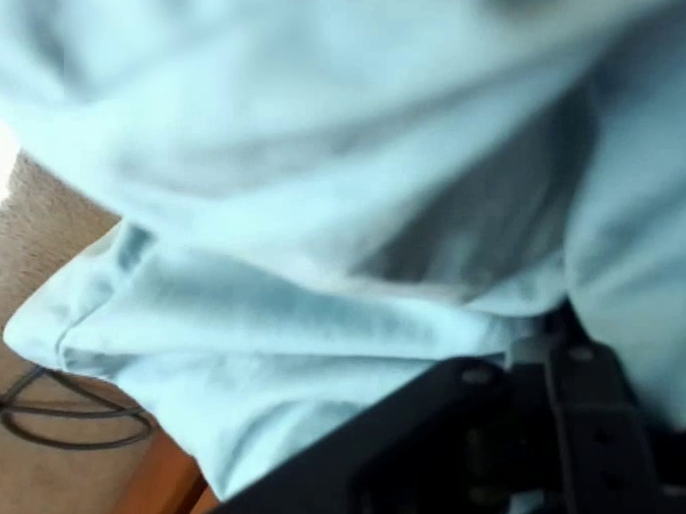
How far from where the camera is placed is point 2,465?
1225mm

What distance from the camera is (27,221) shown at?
980mm

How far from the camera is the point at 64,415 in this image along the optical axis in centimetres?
119.1

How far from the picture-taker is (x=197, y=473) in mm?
1125

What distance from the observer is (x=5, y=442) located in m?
1.199
